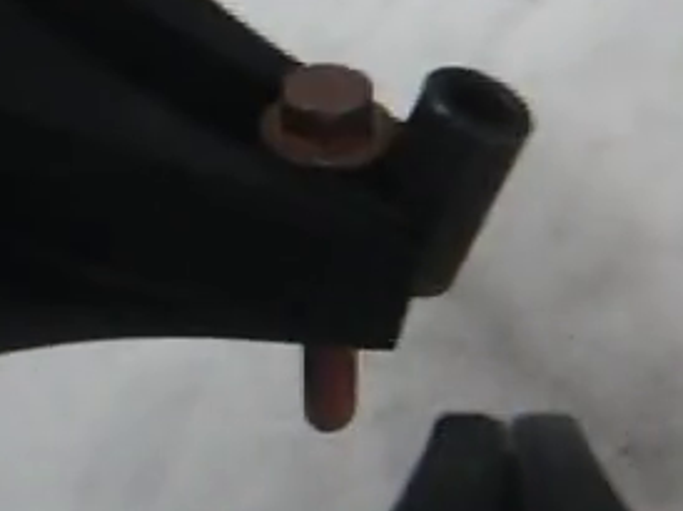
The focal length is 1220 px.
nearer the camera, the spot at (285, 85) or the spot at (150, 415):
spot at (285, 85)
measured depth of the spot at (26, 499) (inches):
13
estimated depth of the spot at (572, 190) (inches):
12
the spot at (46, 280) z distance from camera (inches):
7
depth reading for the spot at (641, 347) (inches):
10
